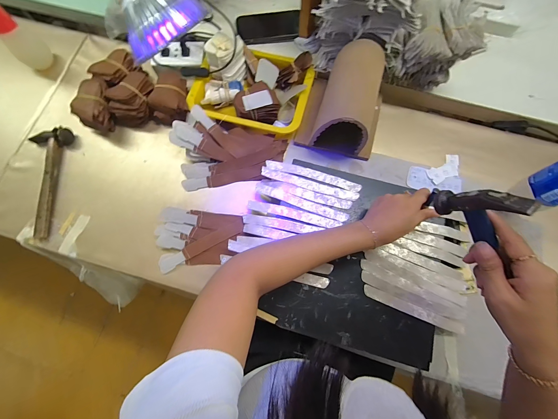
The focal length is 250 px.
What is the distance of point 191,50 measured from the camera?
0.597m

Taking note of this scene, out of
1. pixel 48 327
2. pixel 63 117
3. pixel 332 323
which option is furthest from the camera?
pixel 48 327

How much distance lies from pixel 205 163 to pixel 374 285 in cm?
41.1

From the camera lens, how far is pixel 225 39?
0.547 metres

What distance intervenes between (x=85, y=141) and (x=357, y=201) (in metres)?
0.615

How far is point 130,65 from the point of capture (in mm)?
561

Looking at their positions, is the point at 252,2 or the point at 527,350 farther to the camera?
the point at 252,2

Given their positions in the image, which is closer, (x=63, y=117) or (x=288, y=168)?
(x=288, y=168)

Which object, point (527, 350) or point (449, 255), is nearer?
point (527, 350)

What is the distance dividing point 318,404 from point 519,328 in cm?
21.6

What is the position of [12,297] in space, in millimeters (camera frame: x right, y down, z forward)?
(-1190, 392, 1131)

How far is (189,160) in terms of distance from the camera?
0.559 metres

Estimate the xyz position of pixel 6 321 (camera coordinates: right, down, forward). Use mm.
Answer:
(-1214, 502, 1130)

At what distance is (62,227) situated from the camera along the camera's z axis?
522 millimetres

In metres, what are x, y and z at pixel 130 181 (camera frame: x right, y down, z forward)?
(-0.322, -0.060, 0.550)

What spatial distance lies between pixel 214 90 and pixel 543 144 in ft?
2.381

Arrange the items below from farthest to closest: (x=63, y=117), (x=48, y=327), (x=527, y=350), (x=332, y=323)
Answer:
1. (x=48, y=327)
2. (x=63, y=117)
3. (x=332, y=323)
4. (x=527, y=350)

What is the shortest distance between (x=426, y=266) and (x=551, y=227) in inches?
10.78

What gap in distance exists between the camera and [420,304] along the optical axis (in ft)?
1.393

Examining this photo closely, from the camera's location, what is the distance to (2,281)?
1136 millimetres

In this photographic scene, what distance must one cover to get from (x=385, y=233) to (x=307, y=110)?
343 millimetres

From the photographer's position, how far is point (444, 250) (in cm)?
44.7

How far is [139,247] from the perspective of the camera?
1.671 feet
